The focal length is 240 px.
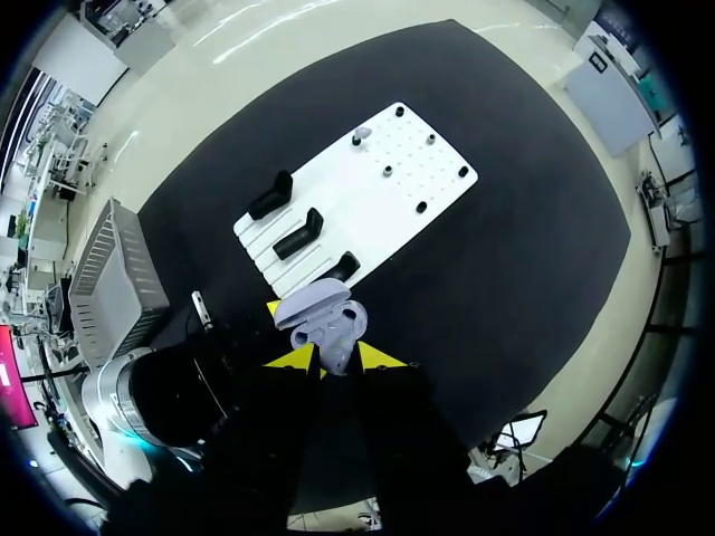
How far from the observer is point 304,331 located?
0.13m

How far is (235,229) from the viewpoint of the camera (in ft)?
0.95

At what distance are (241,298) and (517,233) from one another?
379mm

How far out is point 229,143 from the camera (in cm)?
31.1

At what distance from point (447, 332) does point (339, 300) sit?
7.61 inches

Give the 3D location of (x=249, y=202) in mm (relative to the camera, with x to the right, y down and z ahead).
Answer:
(-128, -79, 296)

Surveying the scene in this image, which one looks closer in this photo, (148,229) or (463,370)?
(463,370)

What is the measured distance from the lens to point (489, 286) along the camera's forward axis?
25.5cm

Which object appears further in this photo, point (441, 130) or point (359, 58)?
point (359, 58)

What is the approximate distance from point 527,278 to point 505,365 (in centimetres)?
12.2

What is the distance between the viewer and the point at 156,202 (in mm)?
321

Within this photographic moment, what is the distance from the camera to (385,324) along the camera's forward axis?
26.5 cm

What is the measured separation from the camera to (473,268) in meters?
0.26

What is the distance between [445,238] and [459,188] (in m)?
0.07

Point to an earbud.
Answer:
(331, 356)

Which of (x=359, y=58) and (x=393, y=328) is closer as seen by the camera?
(x=393, y=328)

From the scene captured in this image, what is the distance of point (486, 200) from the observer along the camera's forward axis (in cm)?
26.4

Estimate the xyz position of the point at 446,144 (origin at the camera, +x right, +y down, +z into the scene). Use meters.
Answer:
(0.137, -0.156, 0.269)
